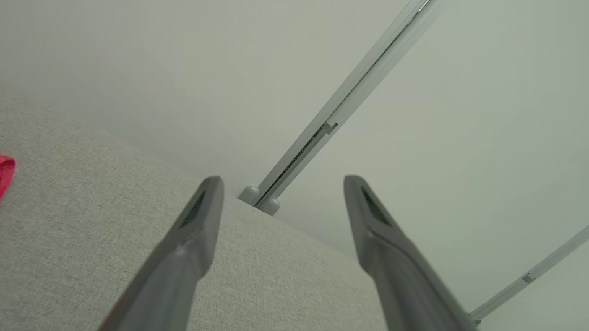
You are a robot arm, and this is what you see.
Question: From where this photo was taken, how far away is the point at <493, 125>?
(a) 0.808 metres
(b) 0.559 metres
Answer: (a)

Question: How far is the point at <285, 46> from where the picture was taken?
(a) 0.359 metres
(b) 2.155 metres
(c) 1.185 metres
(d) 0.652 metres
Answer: (d)

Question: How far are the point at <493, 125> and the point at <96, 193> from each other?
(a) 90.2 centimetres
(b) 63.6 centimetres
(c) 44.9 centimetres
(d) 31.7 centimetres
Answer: (a)

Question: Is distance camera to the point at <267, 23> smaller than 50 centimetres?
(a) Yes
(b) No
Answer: (b)

